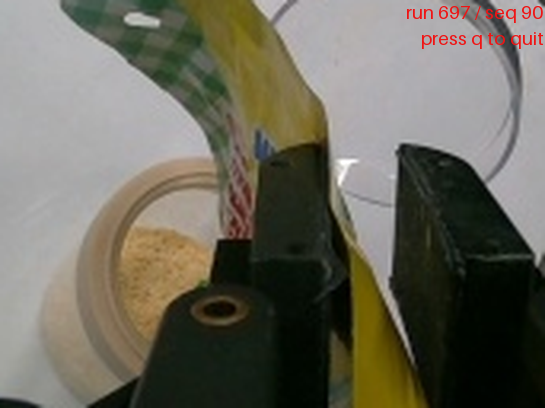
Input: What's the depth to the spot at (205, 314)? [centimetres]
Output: around 7.6 cm
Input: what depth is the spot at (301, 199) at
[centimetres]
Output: around 9.5 cm
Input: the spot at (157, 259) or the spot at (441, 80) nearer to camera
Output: the spot at (441, 80)
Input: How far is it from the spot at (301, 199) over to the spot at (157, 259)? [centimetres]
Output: around 19.5 cm
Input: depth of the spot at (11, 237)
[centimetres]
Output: around 28.7 cm
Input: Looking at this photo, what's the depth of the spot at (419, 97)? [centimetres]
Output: around 20.3 cm
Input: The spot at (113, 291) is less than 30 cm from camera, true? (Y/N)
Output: Y
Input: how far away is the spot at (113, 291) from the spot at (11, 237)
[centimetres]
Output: around 10.3 cm
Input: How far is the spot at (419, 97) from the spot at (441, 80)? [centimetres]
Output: around 0.9 cm
